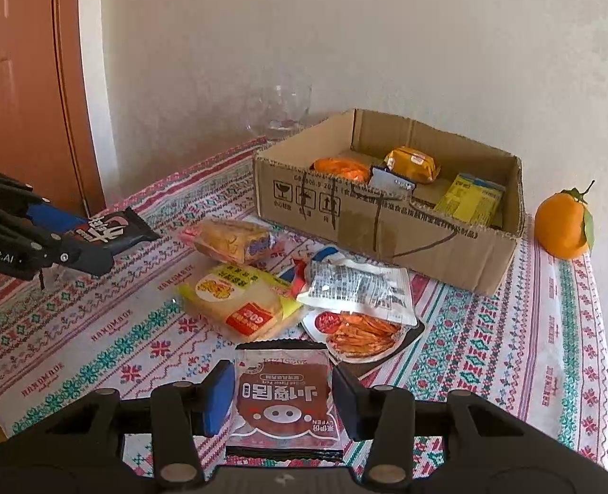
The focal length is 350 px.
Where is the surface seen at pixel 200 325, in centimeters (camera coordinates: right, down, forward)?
(-7.6, 5.7, 24.7)

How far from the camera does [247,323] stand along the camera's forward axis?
0.22 m

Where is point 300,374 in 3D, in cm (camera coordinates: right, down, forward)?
(-0.1, 5.1, 13.6)

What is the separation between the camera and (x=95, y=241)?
0.657 feet

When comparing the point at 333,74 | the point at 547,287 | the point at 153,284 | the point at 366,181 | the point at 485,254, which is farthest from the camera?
the point at 333,74

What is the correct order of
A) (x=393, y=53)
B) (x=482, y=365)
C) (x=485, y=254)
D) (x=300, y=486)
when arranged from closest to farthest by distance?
(x=300, y=486), (x=482, y=365), (x=485, y=254), (x=393, y=53)

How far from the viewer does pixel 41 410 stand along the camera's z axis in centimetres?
16.7

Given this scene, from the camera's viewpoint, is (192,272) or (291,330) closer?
(291,330)

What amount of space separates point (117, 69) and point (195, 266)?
760 millimetres

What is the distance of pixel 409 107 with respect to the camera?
0.48 m

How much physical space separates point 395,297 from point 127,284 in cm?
22.4

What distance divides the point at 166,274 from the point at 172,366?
0.330 ft

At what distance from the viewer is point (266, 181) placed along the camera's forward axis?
335mm

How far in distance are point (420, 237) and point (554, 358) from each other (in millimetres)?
160

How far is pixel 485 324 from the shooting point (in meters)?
0.26

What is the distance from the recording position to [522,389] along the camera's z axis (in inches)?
8.28

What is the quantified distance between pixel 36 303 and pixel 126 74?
2.377 feet

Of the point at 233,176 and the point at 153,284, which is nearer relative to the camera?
the point at 153,284

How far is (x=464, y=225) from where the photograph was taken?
10.00 inches

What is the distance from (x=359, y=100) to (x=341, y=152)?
0.10 metres

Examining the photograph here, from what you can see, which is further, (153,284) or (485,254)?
(153,284)

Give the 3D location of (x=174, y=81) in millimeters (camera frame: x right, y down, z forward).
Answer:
(-275, -372, 683)

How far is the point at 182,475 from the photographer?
0.163 ft
